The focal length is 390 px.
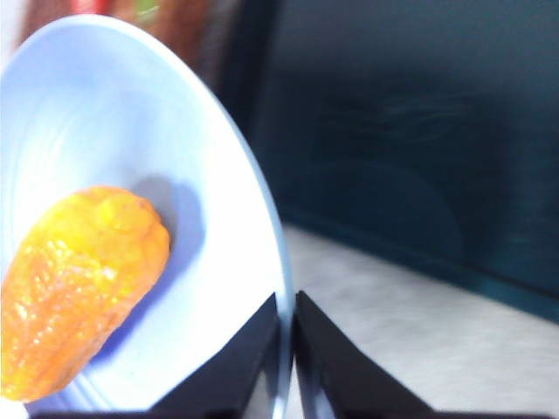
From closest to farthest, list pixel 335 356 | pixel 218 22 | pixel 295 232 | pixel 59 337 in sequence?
pixel 335 356 < pixel 59 337 < pixel 295 232 < pixel 218 22

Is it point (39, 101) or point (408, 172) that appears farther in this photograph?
point (408, 172)

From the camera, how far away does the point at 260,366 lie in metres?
0.079

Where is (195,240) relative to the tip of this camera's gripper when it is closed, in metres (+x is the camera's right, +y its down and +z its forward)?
(-0.034, -0.018, 0.021)

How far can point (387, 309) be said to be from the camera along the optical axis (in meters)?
0.214

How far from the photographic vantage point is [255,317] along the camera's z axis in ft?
0.330

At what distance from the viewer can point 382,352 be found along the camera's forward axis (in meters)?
0.214

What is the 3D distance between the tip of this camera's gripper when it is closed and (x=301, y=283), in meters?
0.123

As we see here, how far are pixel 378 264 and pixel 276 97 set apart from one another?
129mm

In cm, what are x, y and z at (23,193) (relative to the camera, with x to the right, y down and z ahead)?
(-13.2, -0.8, 19.8)

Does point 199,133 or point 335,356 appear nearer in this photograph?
point 335,356

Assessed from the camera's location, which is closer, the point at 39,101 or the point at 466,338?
the point at 39,101

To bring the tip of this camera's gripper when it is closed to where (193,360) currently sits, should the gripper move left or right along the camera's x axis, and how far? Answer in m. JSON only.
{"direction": "left", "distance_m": 0.036}

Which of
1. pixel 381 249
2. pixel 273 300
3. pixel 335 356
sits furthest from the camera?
pixel 381 249

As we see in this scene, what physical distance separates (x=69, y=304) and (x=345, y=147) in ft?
0.535

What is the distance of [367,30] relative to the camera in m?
0.233

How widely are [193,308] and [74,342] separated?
1.67 inches

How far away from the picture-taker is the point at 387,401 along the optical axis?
6.7cm

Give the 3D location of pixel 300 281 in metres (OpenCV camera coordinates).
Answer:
(0.009, 0.046, 0.245)

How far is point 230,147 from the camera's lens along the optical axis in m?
0.100

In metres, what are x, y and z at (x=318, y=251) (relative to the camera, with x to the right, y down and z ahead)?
(0.019, 0.027, 0.240)

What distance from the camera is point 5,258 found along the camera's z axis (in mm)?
206

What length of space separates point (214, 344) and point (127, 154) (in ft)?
0.270

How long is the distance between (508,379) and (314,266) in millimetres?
112

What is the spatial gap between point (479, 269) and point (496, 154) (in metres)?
0.055

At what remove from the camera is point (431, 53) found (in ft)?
0.692

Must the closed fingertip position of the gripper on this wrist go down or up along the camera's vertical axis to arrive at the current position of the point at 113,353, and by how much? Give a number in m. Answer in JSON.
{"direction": "down", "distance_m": 0.037}
